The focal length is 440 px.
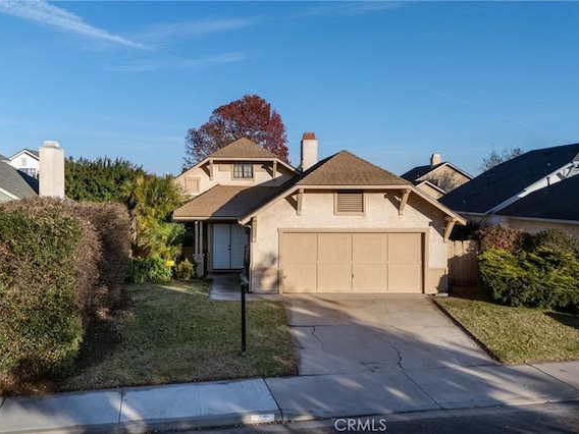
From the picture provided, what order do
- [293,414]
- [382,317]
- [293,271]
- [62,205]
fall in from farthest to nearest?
[293,271], [382,317], [62,205], [293,414]

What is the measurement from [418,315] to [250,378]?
6204mm

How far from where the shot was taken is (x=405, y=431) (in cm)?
599

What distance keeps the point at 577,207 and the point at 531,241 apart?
3.34 metres

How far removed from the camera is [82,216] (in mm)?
9378

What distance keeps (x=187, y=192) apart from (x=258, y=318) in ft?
37.1

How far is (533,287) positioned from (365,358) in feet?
20.4

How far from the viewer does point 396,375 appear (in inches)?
317

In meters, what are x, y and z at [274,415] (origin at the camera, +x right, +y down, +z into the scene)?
(-0.21, 2.88, 6.35)

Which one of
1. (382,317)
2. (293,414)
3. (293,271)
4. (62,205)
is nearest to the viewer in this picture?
(293,414)

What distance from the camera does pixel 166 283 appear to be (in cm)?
1610

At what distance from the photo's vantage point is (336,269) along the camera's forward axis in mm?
14676

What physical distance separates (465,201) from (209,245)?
15760 mm

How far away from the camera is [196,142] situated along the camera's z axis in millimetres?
51026

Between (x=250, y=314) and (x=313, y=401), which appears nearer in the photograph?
(x=313, y=401)

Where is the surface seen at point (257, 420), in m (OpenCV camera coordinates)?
(-0.46, 2.91, 6.26)

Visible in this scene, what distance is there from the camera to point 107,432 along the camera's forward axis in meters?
5.87

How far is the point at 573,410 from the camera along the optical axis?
6.84m

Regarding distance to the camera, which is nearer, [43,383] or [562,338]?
[43,383]

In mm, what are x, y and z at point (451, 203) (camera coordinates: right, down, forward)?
(10327, -881, 27913)

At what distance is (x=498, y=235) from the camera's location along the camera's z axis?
14725mm

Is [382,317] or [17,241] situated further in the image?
[382,317]

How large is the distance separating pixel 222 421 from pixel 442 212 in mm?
10759
